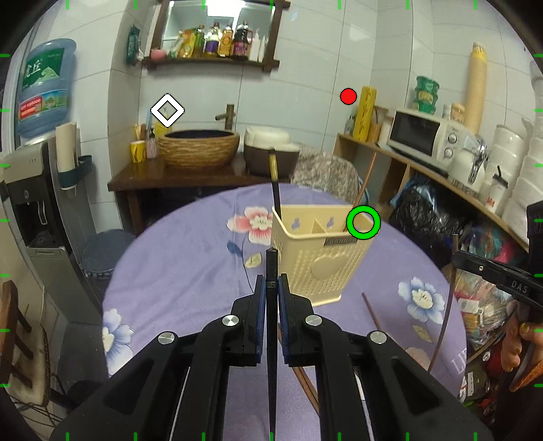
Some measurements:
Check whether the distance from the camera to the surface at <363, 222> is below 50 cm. Yep.
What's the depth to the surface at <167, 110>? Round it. 94 cm.
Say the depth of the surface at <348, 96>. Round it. 116 cm.
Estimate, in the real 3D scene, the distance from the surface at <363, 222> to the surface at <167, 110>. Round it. 117 cm.
